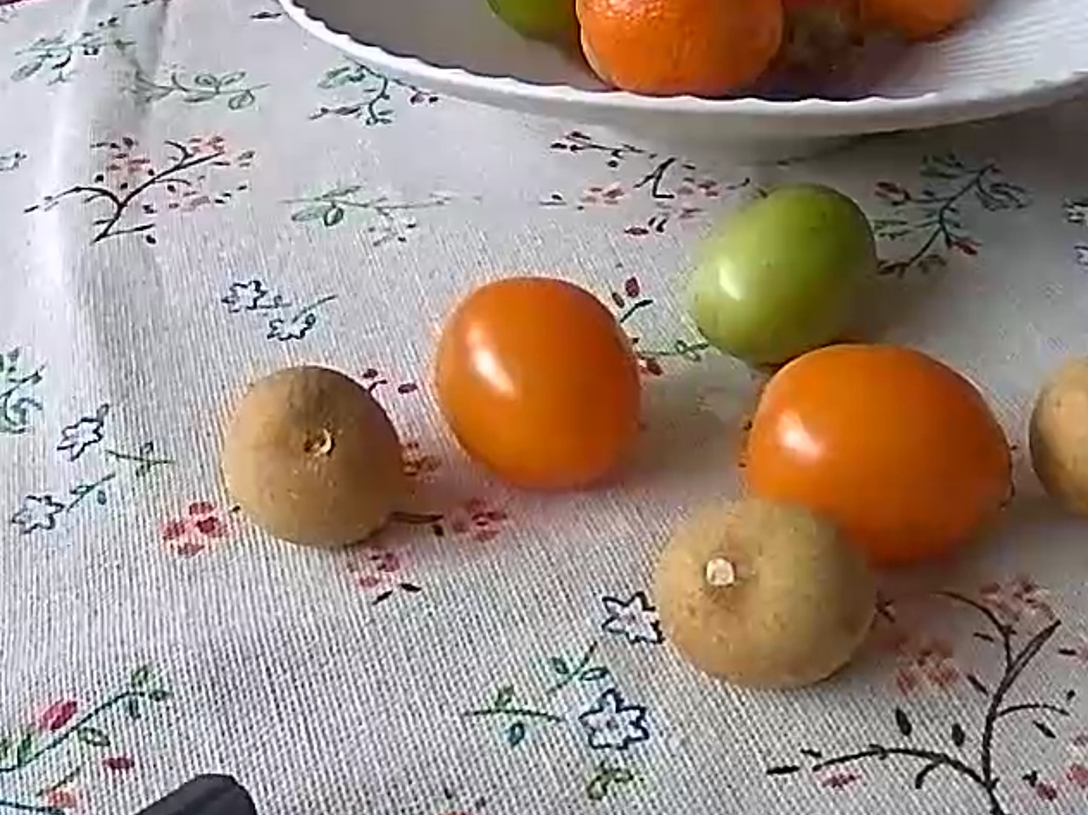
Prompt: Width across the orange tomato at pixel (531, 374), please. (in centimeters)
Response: 3.0 cm.

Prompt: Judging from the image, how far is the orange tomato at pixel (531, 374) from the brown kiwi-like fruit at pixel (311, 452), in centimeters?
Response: 3.3 cm.

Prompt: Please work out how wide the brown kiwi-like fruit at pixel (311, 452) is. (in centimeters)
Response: 2.6 cm.

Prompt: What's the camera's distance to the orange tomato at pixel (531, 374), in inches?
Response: 7.1 in.

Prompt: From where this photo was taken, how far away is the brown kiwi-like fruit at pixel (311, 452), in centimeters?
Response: 17.4 cm.

